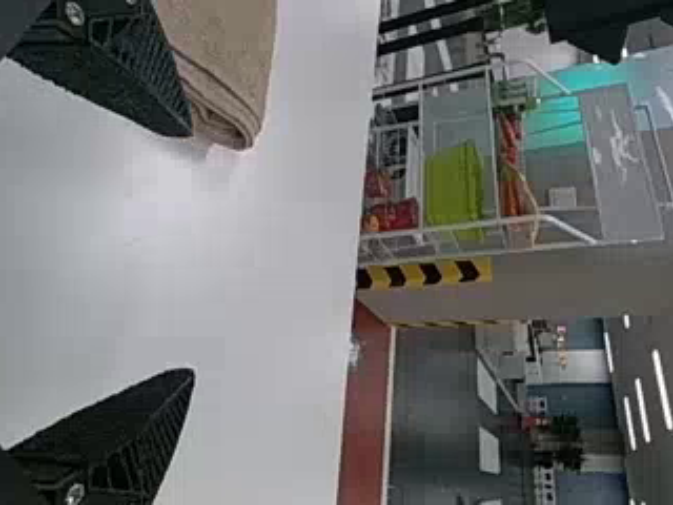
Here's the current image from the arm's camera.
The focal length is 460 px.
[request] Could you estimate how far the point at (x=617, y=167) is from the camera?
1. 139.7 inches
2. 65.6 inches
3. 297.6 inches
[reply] 2
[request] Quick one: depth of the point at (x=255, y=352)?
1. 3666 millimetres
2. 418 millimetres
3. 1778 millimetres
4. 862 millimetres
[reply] 2
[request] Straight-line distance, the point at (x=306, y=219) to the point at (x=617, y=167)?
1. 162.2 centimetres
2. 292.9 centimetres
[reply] 1
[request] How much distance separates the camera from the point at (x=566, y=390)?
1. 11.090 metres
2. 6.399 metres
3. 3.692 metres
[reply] 1
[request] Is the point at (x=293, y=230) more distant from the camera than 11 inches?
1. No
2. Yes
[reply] 2
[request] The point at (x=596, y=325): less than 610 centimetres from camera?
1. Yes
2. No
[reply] 2
